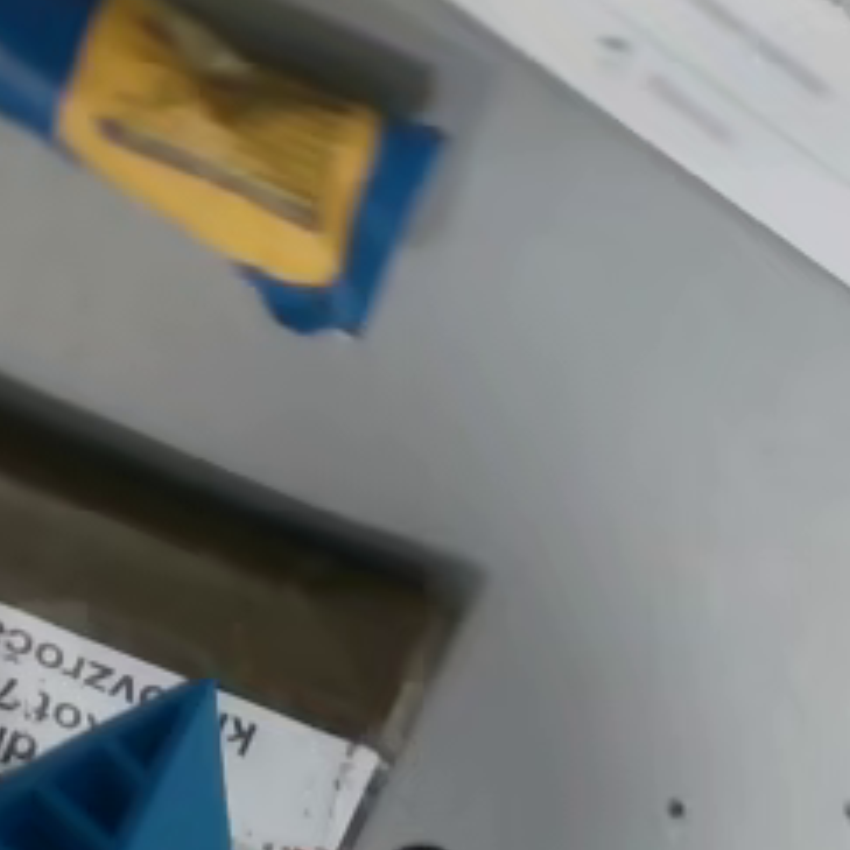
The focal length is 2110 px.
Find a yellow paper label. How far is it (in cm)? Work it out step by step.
Pixel: (239, 152)
Opposite edges: (176, 221), (257, 66)
Apparent size = √((257 − 176)² + (221 − 66)²) = 175 px
True size ≈ 2.8 cm
Distance = focal length × true size / apparent size = 2110 × 2.8 / 175 = 33.8 cm
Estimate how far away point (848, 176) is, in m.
0.377
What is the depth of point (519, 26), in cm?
36.5
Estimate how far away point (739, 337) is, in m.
0.389
